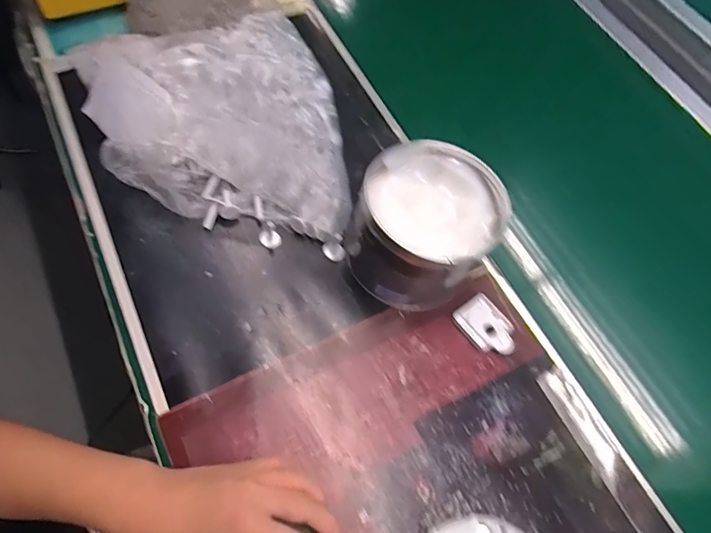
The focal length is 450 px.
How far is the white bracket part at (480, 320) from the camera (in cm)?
45.5
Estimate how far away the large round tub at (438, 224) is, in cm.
44.4
